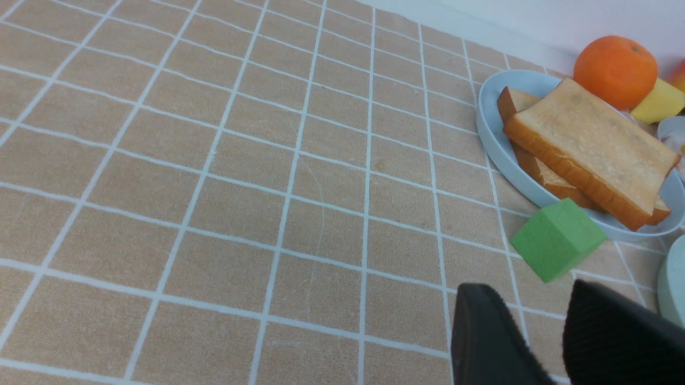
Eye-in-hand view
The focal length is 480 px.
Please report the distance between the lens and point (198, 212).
25.1cm
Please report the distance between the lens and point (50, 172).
23.7cm
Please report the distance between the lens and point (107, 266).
21.6cm
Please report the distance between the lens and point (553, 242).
29.0cm
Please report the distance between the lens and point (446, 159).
35.2cm
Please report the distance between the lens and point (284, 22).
40.1cm
